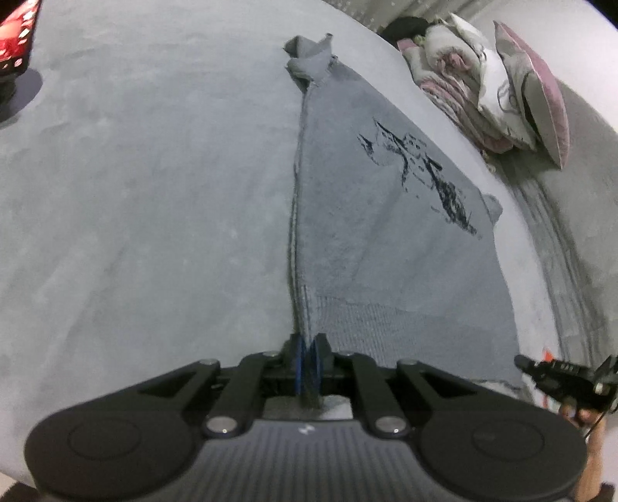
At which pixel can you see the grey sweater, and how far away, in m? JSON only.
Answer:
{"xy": [386, 232], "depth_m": 0.257}

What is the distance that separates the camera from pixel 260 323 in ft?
0.503

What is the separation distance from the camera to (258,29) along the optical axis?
34.8 cm

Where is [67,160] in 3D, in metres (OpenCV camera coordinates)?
(-0.143, -0.065, 0.121)

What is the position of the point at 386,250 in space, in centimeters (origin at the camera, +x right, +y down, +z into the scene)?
(7.1, -1.6, 24.5)

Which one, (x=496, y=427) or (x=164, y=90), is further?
(x=164, y=90)

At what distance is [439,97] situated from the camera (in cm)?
81.9

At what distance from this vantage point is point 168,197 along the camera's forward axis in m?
0.154

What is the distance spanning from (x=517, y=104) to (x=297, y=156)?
102.5 centimetres

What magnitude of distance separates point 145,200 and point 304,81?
0.285 metres

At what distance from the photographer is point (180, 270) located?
0.461ft

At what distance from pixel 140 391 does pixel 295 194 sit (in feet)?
0.585

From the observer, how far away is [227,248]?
163mm

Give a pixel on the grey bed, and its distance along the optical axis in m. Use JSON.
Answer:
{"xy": [135, 193], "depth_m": 0.142}

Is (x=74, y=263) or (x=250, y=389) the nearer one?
(x=250, y=389)

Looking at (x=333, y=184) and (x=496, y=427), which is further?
(x=333, y=184)

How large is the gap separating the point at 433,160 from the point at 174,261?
434mm

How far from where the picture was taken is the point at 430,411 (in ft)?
0.203

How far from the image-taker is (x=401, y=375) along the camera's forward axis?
84 millimetres
